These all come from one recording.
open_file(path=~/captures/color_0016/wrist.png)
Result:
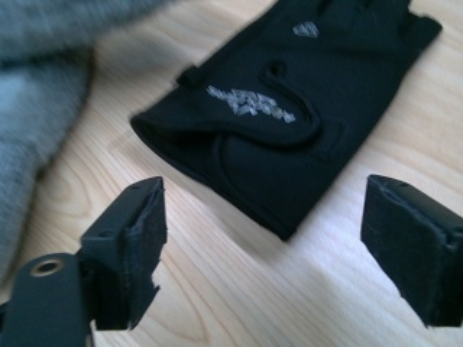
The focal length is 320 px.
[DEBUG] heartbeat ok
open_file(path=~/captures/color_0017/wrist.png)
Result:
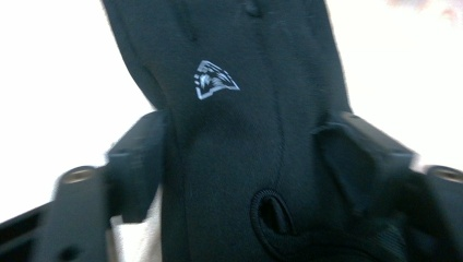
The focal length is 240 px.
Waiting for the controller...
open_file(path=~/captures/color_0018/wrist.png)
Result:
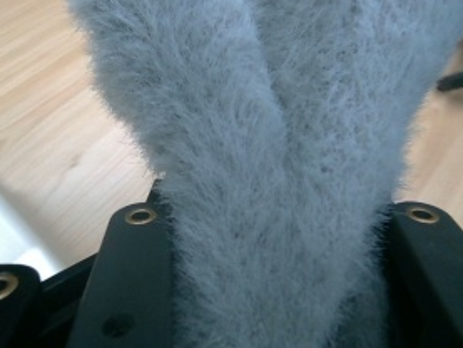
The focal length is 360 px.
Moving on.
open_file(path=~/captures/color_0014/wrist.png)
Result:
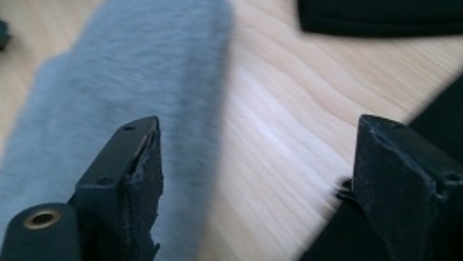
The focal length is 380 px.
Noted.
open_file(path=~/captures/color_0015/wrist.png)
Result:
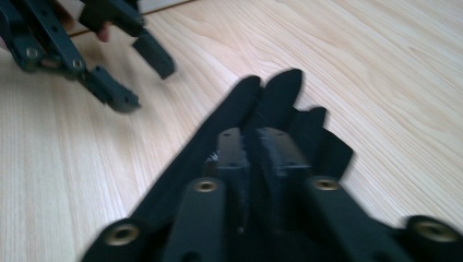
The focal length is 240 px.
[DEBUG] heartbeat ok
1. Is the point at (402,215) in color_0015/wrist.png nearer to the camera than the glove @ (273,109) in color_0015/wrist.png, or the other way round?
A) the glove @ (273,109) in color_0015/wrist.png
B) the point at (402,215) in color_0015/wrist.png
B) the point at (402,215) in color_0015/wrist.png
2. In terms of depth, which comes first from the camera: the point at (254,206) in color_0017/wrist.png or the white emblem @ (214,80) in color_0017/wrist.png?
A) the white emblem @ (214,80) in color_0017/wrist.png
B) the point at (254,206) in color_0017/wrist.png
B) the point at (254,206) in color_0017/wrist.png
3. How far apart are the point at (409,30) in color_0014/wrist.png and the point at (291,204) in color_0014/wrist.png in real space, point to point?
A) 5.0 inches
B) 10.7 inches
A) 5.0 inches
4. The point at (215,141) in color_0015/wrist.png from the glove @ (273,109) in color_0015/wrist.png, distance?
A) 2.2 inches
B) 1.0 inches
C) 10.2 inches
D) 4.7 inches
A) 2.2 inches
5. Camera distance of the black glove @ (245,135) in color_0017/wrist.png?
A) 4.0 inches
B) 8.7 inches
A) 4.0 inches
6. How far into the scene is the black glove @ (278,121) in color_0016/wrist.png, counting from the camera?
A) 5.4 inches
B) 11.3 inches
A) 5.4 inches
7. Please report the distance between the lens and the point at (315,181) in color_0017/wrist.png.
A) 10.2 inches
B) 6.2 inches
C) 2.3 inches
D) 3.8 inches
D) 3.8 inches
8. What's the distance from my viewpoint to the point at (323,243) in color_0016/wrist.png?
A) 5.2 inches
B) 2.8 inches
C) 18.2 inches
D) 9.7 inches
A) 5.2 inches
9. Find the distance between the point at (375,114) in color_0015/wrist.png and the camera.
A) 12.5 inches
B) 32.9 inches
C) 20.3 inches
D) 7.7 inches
D) 7.7 inches
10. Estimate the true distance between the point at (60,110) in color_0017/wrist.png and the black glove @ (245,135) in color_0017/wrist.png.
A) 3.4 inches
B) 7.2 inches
A) 3.4 inches
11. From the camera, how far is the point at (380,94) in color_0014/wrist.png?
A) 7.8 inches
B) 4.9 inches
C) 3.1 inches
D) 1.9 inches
A) 7.8 inches
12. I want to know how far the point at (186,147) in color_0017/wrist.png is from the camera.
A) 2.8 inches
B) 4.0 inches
B) 4.0 inches
